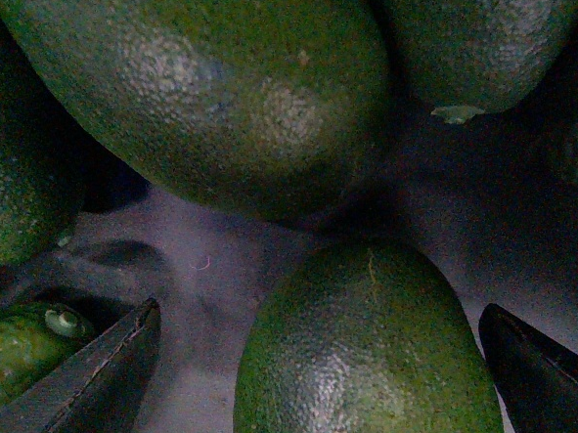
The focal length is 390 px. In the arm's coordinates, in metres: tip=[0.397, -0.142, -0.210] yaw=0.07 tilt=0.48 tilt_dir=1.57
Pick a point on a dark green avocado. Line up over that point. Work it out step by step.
Dark green avocado: at (366, 361)
Going straight down, the gripper lands at: (318, 315)
Offset right in the image ~ 0.004 m
Offset up in the image ~ 0.002 m
Image right, in the arm's axes = (cos(yaw), sin(yaw)) = (cos(0.07), sin(0.07)) = (0.998, 0.070)
Image up, in the arm's axes = (-sin(yaw), cos(yaw)) = (-0.070, 0.998)
Move = offset right * image right + offset up * image up = 0.004 * (0.998, 0.070) + 0.002 * (-0.070, 0.998) = (0.004, 0.002) m
Target = tip + move = (0.397, -0.142) + (0.004, 0.002) = (0.401, -0.140) m
Distance to move = sqrt(0.004**2 + 0.002**2) = 0.004 m
Lined up before the move (within 0.02 m)? 0.004 < 0.02, so yes
